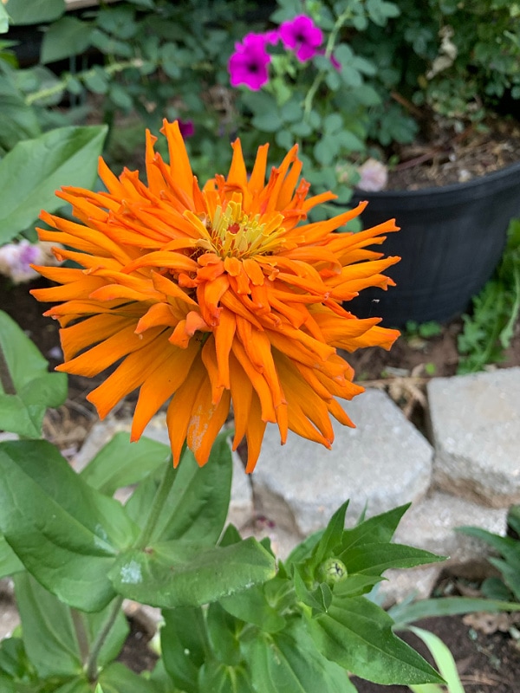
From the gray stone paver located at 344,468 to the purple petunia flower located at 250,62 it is 444 mm.
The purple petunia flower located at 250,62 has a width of 54 mm.
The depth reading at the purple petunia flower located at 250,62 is 1016 mm.
